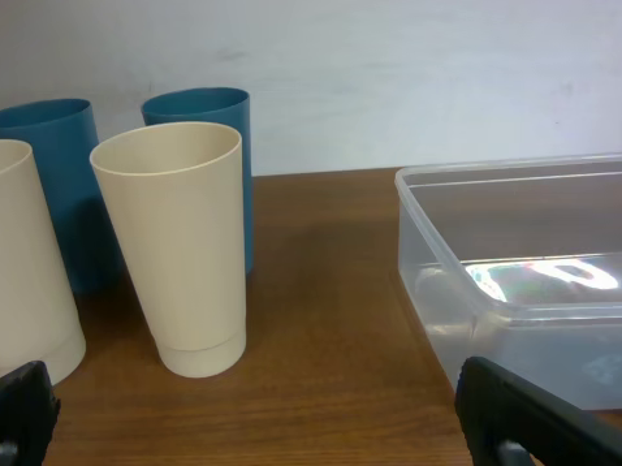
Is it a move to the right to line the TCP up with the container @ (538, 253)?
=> yes
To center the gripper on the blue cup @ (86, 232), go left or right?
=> left
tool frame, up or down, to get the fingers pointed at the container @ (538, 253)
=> down
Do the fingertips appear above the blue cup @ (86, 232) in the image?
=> no
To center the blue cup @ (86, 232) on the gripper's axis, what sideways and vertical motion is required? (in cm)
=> left: 15.6; down: 9.4
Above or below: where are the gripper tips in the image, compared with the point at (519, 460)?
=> above
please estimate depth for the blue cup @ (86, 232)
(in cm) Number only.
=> 37.8
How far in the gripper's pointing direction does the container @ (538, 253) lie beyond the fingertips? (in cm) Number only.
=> 27.5
